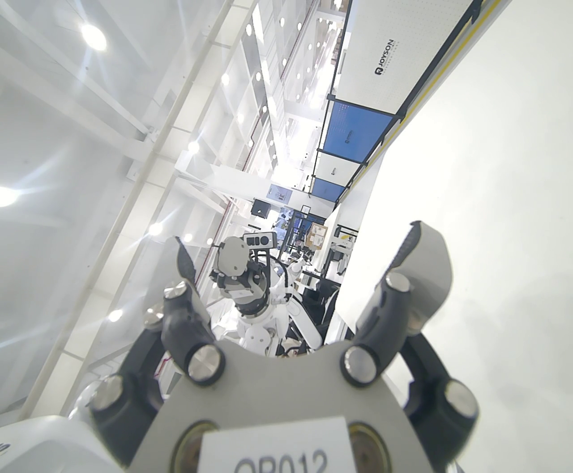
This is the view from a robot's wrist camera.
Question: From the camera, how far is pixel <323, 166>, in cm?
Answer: The camera is 467.3 centimeters from pixel <323, 166>.

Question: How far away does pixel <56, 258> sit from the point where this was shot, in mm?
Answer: Its depth is about 4632 millimeters.

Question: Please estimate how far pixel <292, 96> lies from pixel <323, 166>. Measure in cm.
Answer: Looks like 553.3 centimeters.

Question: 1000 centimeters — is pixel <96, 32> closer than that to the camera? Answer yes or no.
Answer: yes

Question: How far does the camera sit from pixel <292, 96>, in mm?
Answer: Pixel <292, 96> sits about 8421 millimeters away.

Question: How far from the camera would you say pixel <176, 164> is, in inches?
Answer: The depth is 231.3 inches.

